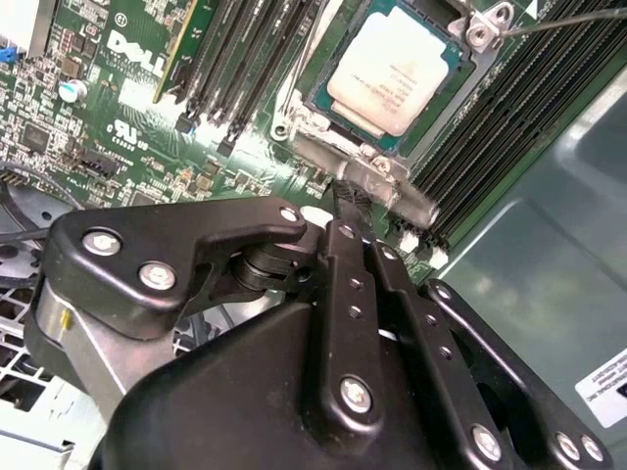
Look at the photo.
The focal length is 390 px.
Input: I need to know which is nearer the camera, point 97,323 or the green circuit board @ 118,127.
Output: Point 97,323.
Input: For this image, is point 532,105 less than 4 inches away from the camera?
Output: No.
Input: I'd like the distance from the camera to point 406,391. Round it.
Output: 3 inches.
